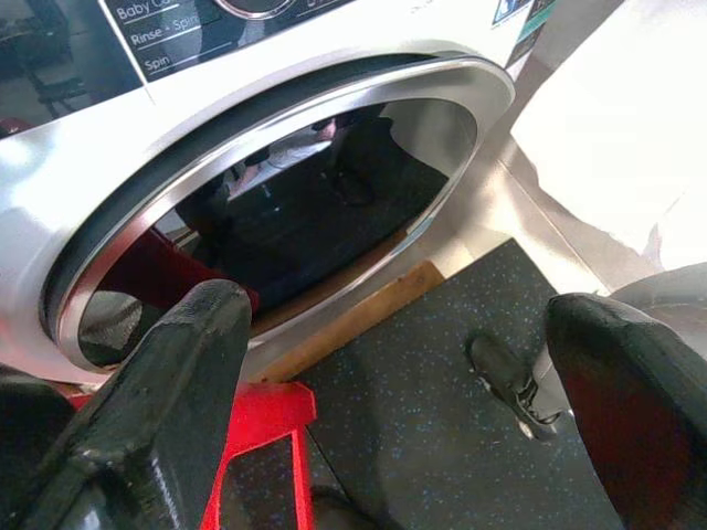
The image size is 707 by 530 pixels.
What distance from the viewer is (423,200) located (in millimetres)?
642

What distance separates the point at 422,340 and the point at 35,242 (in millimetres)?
601

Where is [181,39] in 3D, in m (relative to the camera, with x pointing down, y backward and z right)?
(-0.090, -0.179, -0.069)

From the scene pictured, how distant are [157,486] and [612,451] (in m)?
0.073

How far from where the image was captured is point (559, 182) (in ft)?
1.538

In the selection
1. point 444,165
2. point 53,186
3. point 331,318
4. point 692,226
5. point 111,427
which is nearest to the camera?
point 111,427

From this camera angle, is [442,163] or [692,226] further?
[442,163]

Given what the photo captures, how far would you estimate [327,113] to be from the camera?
0.810ft

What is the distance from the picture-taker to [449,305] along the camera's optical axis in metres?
0.766

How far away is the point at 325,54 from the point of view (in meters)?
0.227

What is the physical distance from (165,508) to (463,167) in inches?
20.38

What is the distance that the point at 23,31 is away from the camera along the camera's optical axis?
0.152 metres

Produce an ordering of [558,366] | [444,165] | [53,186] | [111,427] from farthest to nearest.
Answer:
[444,165] > [53,186] > [558,366] > [111,427]

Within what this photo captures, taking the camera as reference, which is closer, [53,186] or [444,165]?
[53,186]

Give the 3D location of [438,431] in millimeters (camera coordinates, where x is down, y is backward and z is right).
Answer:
(261, -688, 130)

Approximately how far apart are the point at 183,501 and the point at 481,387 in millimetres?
709

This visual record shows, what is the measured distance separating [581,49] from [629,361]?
406 millimetres

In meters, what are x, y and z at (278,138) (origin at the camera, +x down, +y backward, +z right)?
(-0.067, -0.241, -0.040)

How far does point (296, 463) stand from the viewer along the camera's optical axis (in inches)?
21.86

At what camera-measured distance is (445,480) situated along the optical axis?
0.666m

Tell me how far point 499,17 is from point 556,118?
0.172m

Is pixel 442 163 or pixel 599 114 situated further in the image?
pixel 442 163

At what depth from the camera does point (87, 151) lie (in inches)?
7.70
